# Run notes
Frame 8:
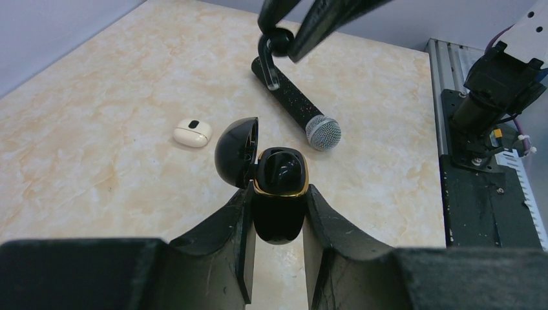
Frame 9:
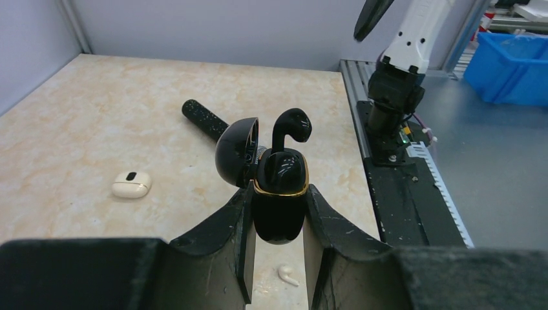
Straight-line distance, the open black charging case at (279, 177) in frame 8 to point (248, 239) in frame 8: 1.0 inches.
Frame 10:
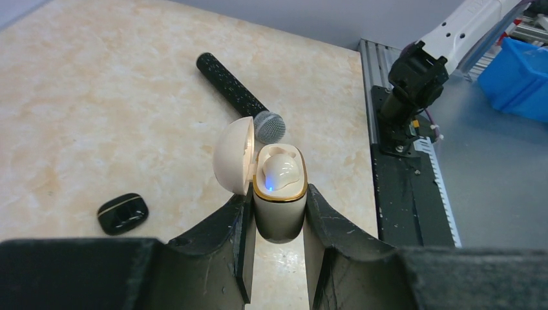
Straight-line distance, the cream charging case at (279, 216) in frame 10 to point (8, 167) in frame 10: 16.7 inches.
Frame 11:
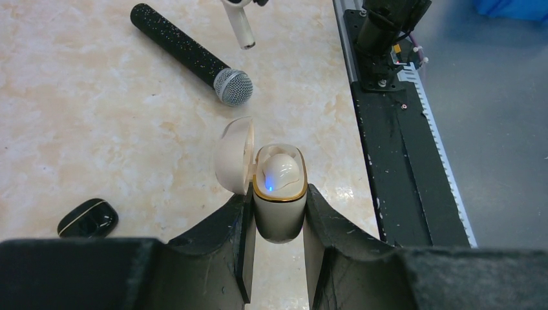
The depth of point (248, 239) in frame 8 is 4.0 inches.
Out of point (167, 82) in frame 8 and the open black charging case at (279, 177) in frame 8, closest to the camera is the open black charging case at (279, 177) in frame 8.
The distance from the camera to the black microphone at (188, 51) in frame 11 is 15.8 inches.
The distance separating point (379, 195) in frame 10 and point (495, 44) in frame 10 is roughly 25.3 inches.
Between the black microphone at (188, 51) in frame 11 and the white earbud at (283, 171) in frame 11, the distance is 14.0 inches.
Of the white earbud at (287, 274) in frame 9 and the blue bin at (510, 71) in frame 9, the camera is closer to the white earbud.
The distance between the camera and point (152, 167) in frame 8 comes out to 15.4 inches.
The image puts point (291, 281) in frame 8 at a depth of 12.3 inches.
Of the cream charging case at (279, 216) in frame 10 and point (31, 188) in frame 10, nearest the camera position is the cream charging case at (279, 216) in frame 10.
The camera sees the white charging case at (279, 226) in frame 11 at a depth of 4.4 inches.
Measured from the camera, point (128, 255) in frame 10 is 1.3 inches away.
